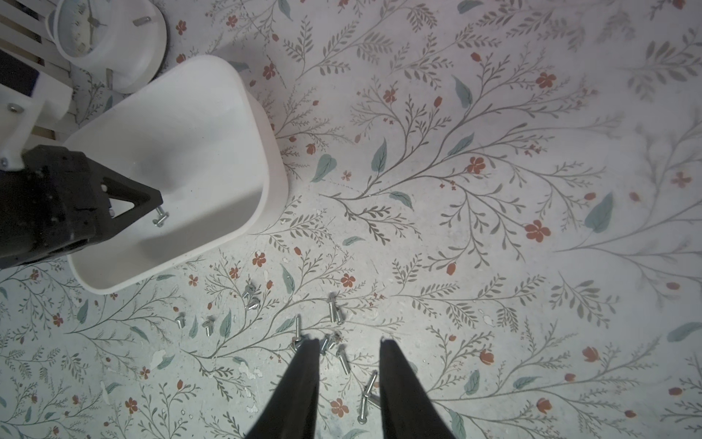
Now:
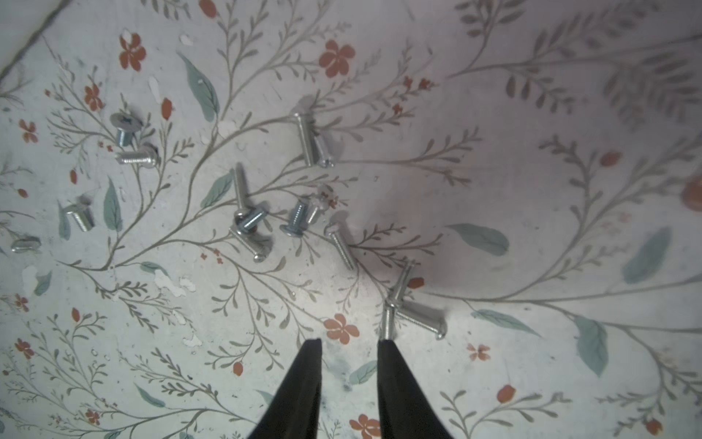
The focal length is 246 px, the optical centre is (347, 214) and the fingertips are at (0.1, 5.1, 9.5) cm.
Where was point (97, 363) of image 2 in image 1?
[182, 420]
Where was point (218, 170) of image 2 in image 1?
[288, 315]
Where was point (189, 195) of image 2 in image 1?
[271, 325]
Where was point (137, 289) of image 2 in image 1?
[226, 372]
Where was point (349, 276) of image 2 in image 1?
[346, 377]
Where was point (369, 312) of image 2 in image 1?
[354, 399]
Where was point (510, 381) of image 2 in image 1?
out of view
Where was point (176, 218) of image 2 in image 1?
[260, 335]
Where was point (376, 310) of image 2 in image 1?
[358, 398]
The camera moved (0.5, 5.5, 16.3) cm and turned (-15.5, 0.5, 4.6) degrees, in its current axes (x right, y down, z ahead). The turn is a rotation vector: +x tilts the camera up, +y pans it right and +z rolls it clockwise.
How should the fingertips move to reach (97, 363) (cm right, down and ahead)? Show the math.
Match in image 1: (182, 420)
Lens distortion: small
Corrected for the turn = (182, 420) rotated by (15.5, -0.5, -4.6) degrees = (218, 336)
Shift in x = 218 - 97 = 121 px
Pixels from centre = 218 - 347 = -129 px
Depth = (focal length · move right - pixels from centre · move ahead) / shift = (246 · 0.5 - (-129) · 16.3) / 121 = (123 - (-2102.7)) / 121 = 2225.7 / 121 = 18.4 cm
Right of the camera ≈ -18.8 cm
Down from the camera ≈ 10.4 cm
From the fingertips = (right, down, depth) - fingertips = (-18.8, 10.4, 18.4) - (0.1, 5.1, 9.5) = (-18.9, 5.3, 8.9) cm
Between the fingers? no
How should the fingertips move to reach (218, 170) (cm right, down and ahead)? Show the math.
Match in image 1: (288, 315)
Lens distortion: small, but non-square pixels can throw off triangulation
Depth by eye ≈ 12.8 cm
Right of the camera ≈ -6.7 cm
Down from the camera ≈ -2.1 cm
From the fingertips = (right, down, depth) - fingertips = (-6.7, -2.1, 12.8) - (0.1, 5.1, 9.5) = (-6.8, -7.2, 3.3) cm
Between the fingers? no
